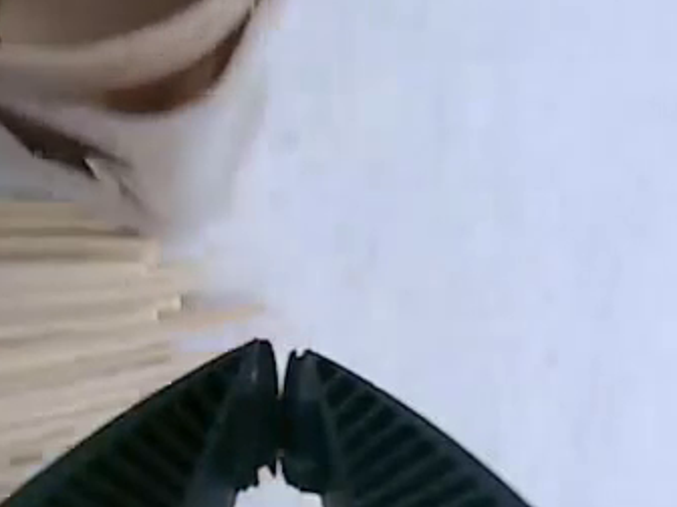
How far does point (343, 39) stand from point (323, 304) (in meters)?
0.092

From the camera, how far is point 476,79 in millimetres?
318

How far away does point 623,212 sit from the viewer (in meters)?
0.322

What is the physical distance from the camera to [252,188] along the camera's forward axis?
0.995 ft

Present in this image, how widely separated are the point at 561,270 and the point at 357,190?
76mm

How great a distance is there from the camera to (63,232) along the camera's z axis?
0.954ft

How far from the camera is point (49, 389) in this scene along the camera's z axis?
289 millimetres

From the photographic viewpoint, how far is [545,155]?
1.047 feet

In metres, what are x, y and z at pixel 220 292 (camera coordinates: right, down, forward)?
(-0.039, 0.013, 0.299)

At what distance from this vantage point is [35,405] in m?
0.288

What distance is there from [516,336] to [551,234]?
38 mm

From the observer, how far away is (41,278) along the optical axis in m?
0.290

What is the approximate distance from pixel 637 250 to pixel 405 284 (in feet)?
0.276

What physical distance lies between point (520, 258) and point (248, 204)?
9.6 cm

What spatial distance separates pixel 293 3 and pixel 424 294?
0.110 meters

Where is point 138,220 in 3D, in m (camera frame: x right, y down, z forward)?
(-0.065, -0.011, 0.294)

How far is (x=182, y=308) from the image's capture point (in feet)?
0.970

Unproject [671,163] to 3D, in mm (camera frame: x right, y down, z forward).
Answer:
(119, -32, 326)
